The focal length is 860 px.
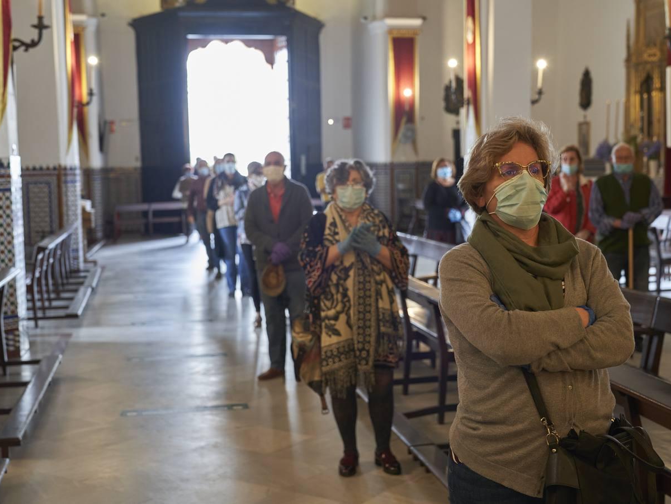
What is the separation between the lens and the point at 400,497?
164 inches

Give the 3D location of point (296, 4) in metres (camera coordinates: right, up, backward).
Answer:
(-0.89, 5.64, -19.64)

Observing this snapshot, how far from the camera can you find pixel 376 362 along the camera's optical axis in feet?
14.3

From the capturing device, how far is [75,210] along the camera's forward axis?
1224cm

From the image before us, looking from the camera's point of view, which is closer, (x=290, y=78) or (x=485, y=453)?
(x=485, y=453)

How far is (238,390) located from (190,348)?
61.0 inches

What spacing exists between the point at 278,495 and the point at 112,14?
1654cm

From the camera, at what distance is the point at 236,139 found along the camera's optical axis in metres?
23.4

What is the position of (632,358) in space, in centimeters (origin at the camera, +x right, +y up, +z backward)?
(227, -82, -658)

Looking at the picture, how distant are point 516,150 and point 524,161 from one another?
0.04 meters

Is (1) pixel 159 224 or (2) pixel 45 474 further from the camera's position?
(1) pixel 159 224

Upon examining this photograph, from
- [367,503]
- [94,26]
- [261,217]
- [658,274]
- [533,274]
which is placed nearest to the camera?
[533,274]

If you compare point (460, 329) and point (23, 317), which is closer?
point (460, 329)

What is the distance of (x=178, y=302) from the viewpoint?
10.2 metres

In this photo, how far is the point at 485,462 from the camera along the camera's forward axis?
2168 mm

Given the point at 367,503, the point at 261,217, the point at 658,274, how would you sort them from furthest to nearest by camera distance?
the point at 658,274
the point at 261,217
the point at 367,503

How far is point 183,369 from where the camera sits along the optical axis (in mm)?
6920

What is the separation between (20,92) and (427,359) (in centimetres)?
677

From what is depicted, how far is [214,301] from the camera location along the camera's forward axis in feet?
33.6

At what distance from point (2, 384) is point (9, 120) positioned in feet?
7.93

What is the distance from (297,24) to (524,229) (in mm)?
17458

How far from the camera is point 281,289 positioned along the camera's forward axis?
238 inches

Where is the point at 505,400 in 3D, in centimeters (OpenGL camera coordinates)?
(42, -37, -213)
